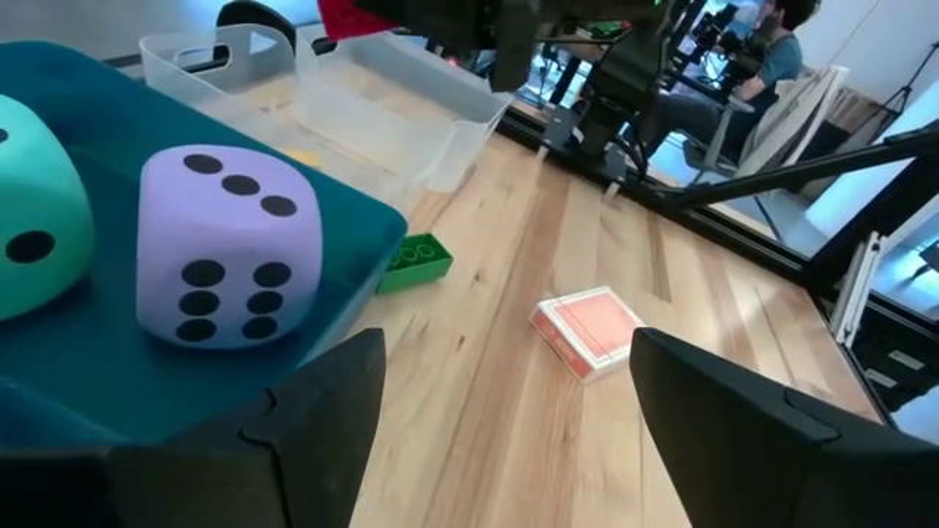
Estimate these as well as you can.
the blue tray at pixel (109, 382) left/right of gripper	left
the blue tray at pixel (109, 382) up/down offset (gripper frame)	7 cm down
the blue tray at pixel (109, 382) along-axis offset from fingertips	9 cm
